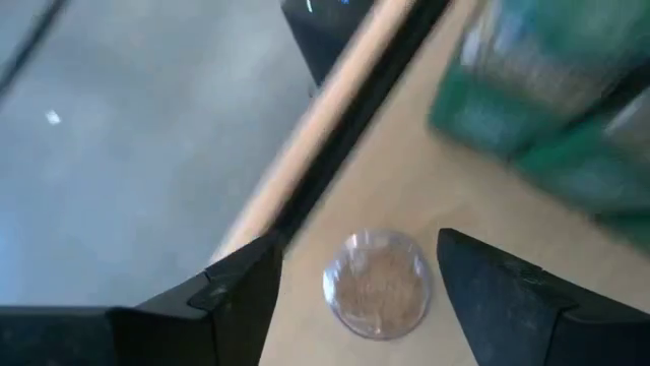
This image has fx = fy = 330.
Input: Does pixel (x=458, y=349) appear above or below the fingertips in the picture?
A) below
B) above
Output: A)
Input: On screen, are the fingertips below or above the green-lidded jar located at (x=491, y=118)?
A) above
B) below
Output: B)
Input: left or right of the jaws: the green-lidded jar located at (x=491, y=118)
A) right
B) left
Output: A)
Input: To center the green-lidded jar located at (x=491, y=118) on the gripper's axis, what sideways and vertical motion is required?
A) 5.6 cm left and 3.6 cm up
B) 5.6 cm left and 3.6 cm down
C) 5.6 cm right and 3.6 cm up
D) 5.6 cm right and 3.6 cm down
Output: C)
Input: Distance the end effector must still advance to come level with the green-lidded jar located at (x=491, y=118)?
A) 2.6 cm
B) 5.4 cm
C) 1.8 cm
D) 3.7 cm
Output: D)
